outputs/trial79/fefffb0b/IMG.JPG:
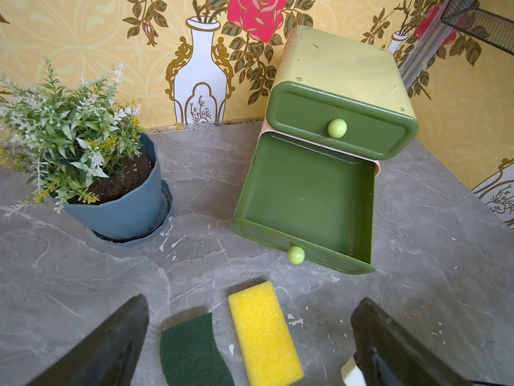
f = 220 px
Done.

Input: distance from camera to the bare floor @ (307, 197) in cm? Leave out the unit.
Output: 37.4
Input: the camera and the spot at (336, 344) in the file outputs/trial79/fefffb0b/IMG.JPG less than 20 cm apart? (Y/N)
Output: N.
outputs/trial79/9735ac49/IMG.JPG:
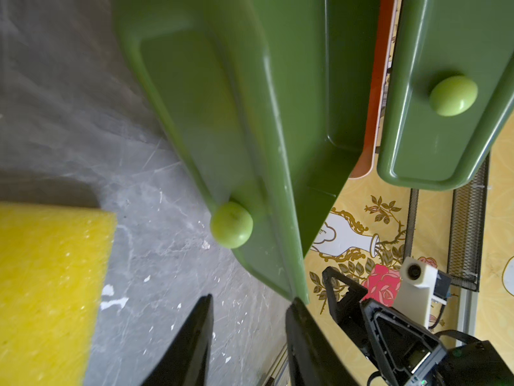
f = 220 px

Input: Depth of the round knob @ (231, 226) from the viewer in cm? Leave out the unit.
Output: 11.1
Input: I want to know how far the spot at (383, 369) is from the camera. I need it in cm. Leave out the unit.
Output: 21.5
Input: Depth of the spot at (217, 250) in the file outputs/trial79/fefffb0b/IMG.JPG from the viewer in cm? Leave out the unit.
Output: 36.6
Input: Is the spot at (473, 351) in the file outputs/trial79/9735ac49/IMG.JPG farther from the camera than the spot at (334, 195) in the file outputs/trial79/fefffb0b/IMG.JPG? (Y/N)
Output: N.
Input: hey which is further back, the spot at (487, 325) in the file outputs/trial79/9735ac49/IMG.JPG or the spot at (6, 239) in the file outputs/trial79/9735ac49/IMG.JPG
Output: spot at (487, 325) in the file outputs/trial79/9735ac49/IMG.JPG
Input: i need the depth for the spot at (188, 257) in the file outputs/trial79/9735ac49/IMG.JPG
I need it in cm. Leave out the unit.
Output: 21.1
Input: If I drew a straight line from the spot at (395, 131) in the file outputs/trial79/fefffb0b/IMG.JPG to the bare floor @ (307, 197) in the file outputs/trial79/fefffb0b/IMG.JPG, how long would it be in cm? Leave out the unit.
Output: 15.1
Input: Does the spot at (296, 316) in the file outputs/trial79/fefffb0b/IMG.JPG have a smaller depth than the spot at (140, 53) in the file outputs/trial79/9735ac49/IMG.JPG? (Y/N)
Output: N.
